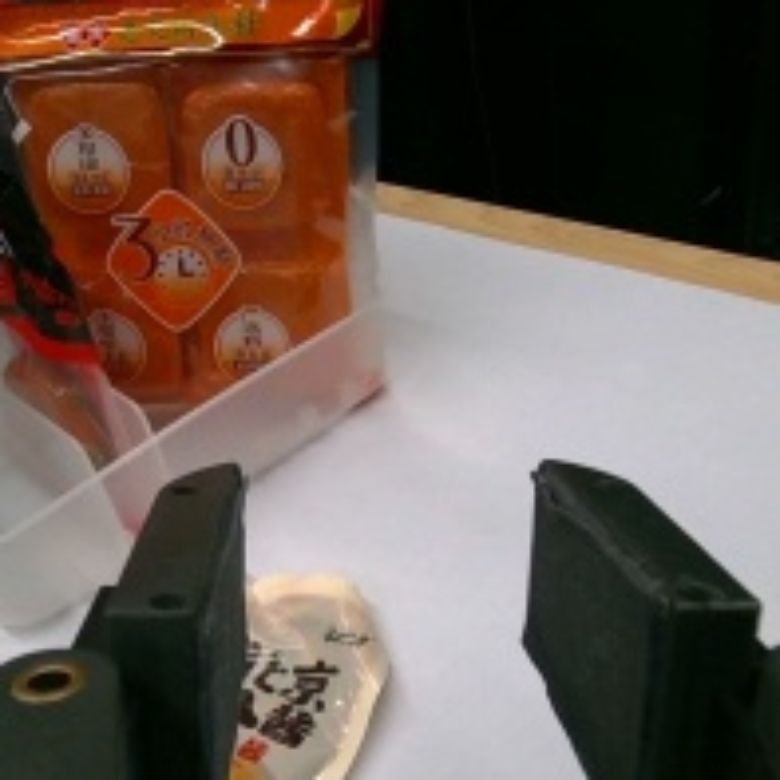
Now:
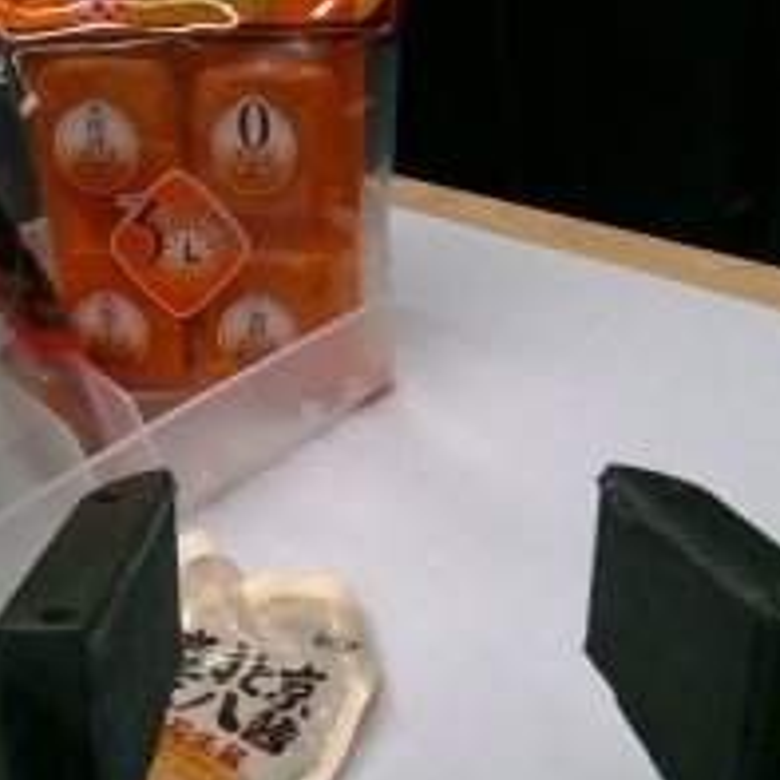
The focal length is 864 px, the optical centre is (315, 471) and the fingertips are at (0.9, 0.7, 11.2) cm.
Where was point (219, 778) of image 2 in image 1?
[242, 771]
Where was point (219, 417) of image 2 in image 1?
[221, 425]
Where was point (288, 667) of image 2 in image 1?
[301, 663]
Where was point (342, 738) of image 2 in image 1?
[357, 728]
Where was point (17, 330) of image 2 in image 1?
[33, 345]
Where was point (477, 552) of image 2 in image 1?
[475, 545]
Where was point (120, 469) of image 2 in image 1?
[129, 479]
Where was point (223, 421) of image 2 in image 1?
[225, 429]
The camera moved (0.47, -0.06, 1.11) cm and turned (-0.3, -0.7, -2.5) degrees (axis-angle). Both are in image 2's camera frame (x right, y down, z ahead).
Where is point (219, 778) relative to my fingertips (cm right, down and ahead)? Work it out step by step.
In image 1: (242, 771)
Lens distortion: small
With the camera's turn undone = (242, 771) rotated by (0.3, 0.7, 2.5) degrees = (240, 762)
Shift in x = 240 − 219 = 21 px
Pixels from centre = 240 − 315 = -75 px
Depth = (focal length × move right − pixels from centre × move ahead) ÷ shift = (864 × 0.47 − (-75) × 1.11) ÷ 21 = (406.08 − (-83.25)) ÷ 21 = 489.33 ÷ 21 = 23.3 cm
Right of the camera = (x − centre x) × depth ÷ focal length = (219 − 315) × 23.3 ÷ 864 = -2.6 cm
Down from the camera = (y − centre y) × depth ÷ focal length = (778 − 471) × 23.3 ÷ 864 = 8.3 cm
Offset = (right, down, depth) − fingertips = (-2.6, 8.3, 23.3) − (0.9, 0.7, 11.2) = (-3.5, 7.6, 12.1) cm
Would closing now pinch that exact spot? no
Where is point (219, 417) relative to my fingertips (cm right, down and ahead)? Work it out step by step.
In image 1: (221, 425)
Lens distortion: small
With the camera's turn undone = (221, 425) rotated by (0.3, 0.7, 2.5) degrees = (234, 417)
Shift in x = 234 − 219 = 15 px
Pixels from centre = 234 − 315 = -81 px
Depth = (focal length × move right − pixels from centre × move ahead) ÷ shift = (864 × 0.47 − (-81) × 1.11) ÷ 15 = (406.08 − (-89.91)) ÷ 15 = 495.99 ÷ 15 = 33.1 cm
Right of the camera = (x − centre x) × depth ÷ focal length = (219 − 315) × 33.1 ÷ 864 = -3.7 cm
Down from the camera = (y − centre y) × depth ÷ focal length = (417 − 471) × 33.1 ÷ 864 = -2.1 cm
Offset = (right, down, depth) − fingertips = (-3.7, -2.1, 33.1) − (0.9, 0.7, 11.2) = (-4.6, -2.8, 21.9) cm
Would closing now pinch that exact spot? no
